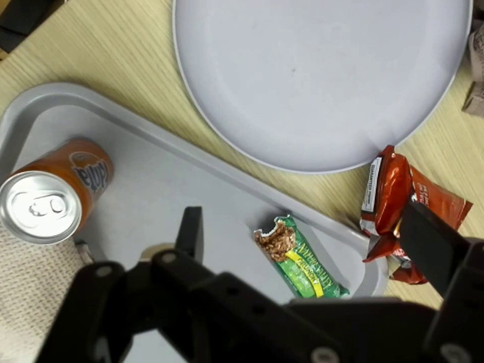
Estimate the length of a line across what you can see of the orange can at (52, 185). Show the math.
Actual span ≈ 5.5 cm
Opposite edges: (38, 159), (78, 229)
Apparent span = √((78 - 38)² + (229 - 159)²) = 81 px
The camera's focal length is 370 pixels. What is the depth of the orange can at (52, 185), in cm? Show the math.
Depth = focal length · actual span / apparent span = 370 · 5.5 / 81 = 25.1 cm
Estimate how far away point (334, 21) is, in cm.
33.0
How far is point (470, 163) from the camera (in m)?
0.391
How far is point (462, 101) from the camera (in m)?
0.370
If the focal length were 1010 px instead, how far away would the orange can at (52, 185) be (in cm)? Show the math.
Depth = focal length · actual span / apparent span = 1010 · 5.5 / 81 = 68.6 cm
